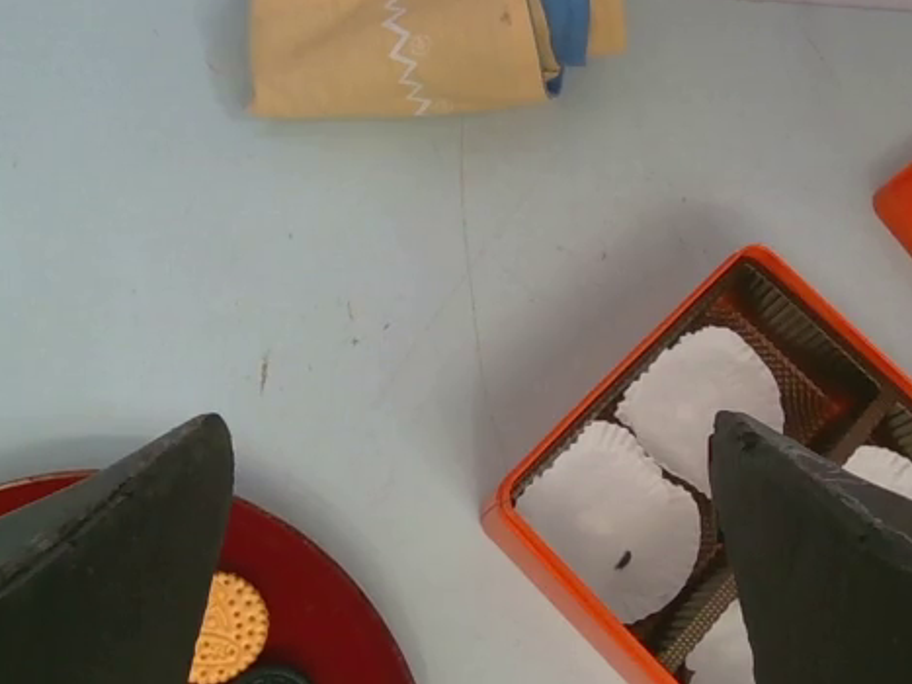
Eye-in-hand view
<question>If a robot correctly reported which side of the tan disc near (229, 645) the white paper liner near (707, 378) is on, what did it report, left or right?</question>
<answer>Right</answer>
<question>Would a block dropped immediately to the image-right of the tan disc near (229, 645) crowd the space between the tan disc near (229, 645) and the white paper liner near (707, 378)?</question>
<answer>Yes</answer>
